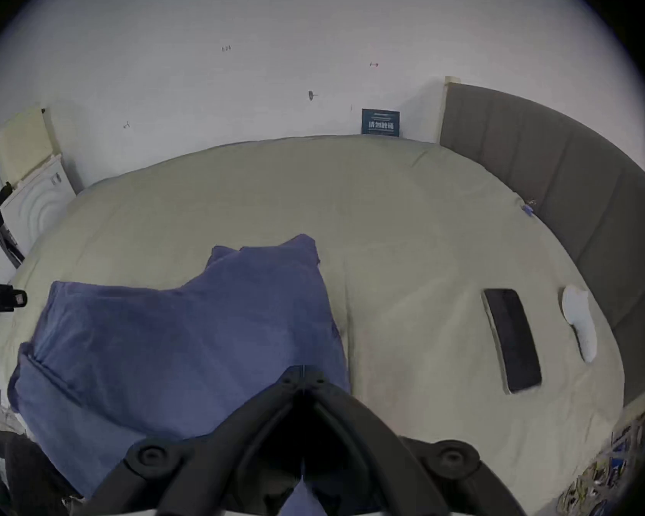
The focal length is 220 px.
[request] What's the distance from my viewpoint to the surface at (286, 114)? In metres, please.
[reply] Somewhere near 0.818m.
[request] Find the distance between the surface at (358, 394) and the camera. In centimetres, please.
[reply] Around 17.6cm.
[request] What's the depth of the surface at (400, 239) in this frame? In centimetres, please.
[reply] 32.2cm, roughly.
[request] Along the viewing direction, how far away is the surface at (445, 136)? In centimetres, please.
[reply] I'd say 74.8cm.
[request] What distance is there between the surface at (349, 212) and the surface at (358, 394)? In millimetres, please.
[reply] It comes to 285mm.
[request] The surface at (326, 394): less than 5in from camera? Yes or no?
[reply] Yes
